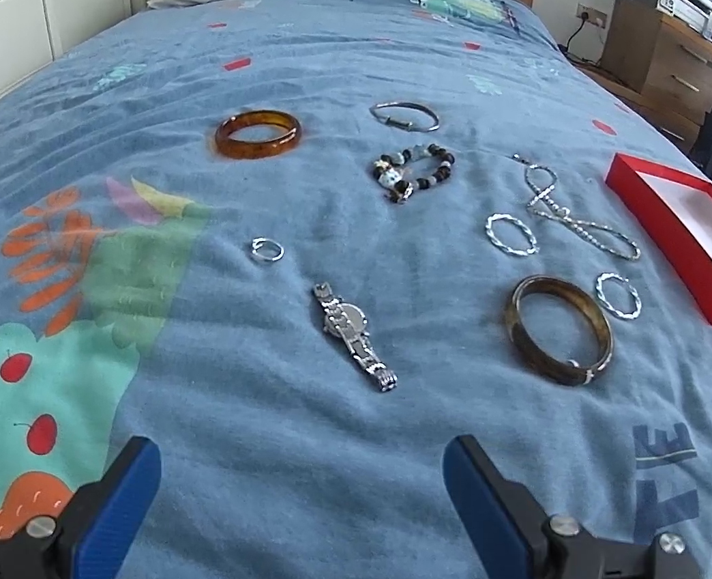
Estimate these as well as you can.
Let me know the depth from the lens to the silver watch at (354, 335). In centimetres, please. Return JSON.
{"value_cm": 22}
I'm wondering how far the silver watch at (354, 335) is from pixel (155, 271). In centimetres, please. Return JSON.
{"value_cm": 12}
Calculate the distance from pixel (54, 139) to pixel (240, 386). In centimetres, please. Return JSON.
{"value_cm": 37}
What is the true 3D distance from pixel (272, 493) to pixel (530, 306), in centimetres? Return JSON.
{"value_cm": 18}
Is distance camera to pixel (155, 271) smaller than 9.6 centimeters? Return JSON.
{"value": false}
